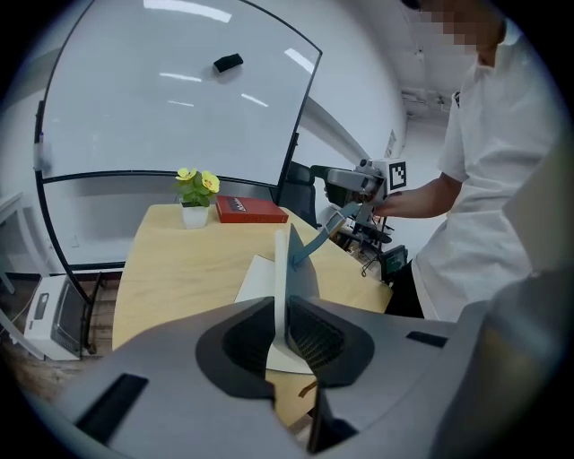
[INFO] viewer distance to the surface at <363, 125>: 113 cm
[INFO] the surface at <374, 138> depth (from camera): 136 cm
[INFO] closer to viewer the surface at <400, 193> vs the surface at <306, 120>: the surface at <400, 193>
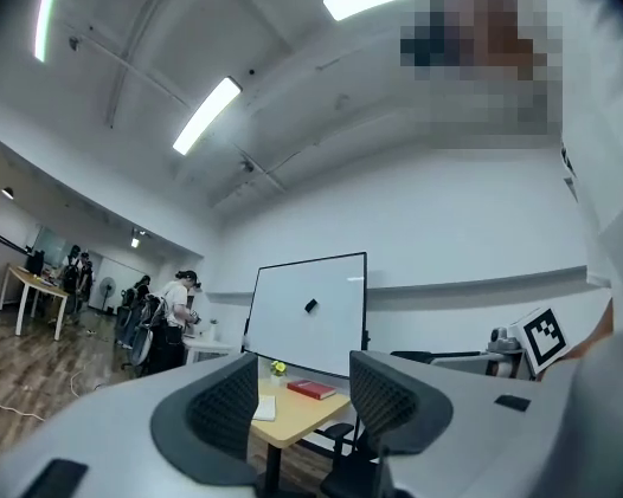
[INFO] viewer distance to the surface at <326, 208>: 208 cm
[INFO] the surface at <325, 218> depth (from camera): 201 cm
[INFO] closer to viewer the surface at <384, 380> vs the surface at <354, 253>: the surface at <384, 380>
